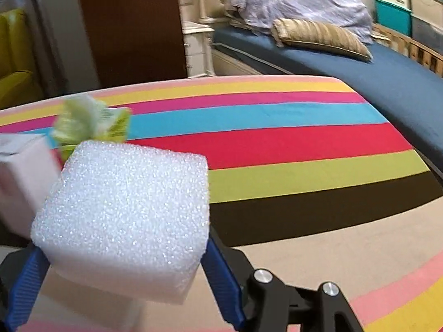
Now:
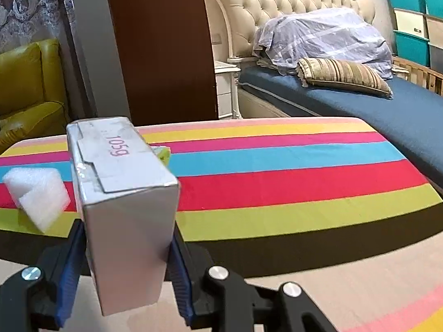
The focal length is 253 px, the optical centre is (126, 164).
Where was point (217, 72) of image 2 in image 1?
[188, 32]
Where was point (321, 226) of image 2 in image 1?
[295, 189]
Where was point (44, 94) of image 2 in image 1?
[13, 64]
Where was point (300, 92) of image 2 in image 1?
[275, 51]
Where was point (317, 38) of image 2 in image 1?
[293, 0]
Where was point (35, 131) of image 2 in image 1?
[4, 103]
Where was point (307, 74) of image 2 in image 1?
[282, 34]
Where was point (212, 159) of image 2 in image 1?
[177, 119]
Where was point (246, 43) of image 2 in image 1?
[219, 4]
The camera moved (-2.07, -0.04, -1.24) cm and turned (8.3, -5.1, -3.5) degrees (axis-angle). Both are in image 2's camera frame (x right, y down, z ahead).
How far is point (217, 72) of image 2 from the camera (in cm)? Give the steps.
Match in image 1: (188, 32)
Lens distortion: too large to triangulate
Depth ≈ 150.6 cm
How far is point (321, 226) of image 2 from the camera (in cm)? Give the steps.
Match in image 1: (295, 189)
Lens distortion: too large to triangulate
Depth ≈ 18.5 cm
